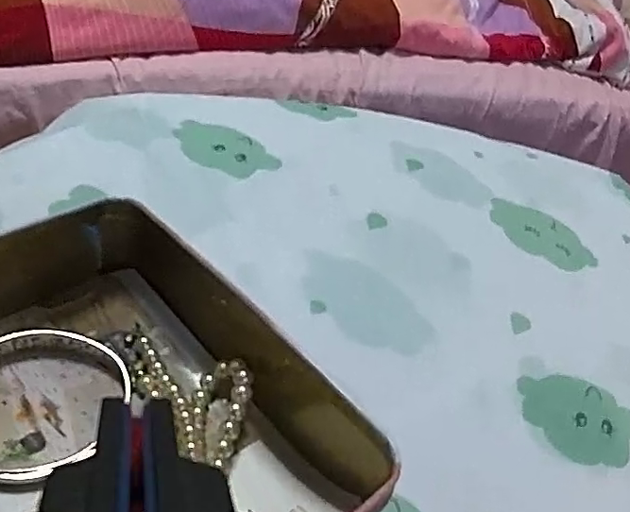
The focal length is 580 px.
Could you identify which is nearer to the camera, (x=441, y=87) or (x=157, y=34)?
(x=157, y=34)

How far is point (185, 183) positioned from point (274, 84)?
55.5cm

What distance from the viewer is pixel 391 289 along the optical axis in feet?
0.873

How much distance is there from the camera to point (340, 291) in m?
0.259

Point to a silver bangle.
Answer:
(30, 415)

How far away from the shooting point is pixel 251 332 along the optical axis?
18.6cm

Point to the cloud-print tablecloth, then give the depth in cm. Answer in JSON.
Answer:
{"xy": [479, 278], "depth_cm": 28.3}

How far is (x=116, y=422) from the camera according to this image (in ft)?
0.339

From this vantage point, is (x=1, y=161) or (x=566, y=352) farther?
(x=1, y=161)

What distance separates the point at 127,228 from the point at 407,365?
12.7cm

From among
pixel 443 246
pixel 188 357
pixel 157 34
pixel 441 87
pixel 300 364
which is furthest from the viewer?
pixel 441 87

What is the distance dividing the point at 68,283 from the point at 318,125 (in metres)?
0.199

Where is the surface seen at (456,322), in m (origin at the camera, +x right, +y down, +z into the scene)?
(0.066, 0.029, 0.258)

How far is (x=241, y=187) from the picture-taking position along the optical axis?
30.0 cm

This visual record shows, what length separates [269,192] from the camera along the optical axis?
0.301 metres

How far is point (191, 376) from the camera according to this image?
205 millimetres

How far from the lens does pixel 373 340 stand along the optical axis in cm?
24.2

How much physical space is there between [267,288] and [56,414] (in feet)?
0.350

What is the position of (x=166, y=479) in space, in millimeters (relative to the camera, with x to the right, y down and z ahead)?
(-23, 38, 90)
